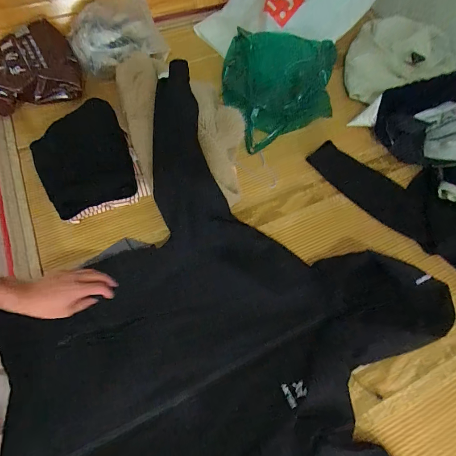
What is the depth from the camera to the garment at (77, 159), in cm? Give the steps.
Opposite edges: (88, 99), (125, 199)
Actual size parallel to the image plane ≈ 28.9 cm
Apparent size = sqrt((125 - 88)^2 + (199 - 99)^2) = 107 px
Focal length ≈ 290 px
Depth = focal length * actual size / apparent size = 290 * 28.9 / 107 = 78.3 cm
